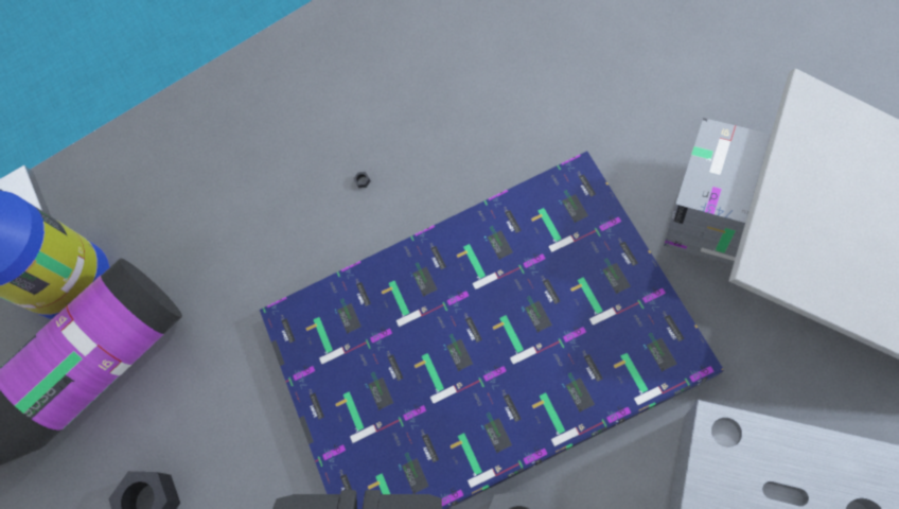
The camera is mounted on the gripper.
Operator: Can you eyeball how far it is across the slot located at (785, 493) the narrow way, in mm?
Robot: 8
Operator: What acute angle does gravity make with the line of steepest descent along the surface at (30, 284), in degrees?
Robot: 0
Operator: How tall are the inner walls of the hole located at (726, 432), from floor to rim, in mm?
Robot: 8
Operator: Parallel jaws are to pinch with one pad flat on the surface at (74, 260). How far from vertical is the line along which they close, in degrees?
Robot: 90
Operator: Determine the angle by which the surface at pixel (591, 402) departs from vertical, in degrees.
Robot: 90
